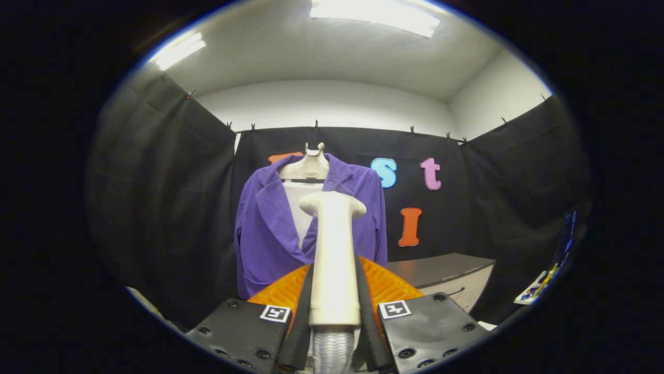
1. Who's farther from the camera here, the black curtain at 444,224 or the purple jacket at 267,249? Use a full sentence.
Between the black curtain at 444,224 and the purple jacket at 267,249, the one lying at greater depth is the black curtain.
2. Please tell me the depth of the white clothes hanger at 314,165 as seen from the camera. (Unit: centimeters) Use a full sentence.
In this image, the depth of the white clothes hanger at 314,165 is roughly 52.3 cm.
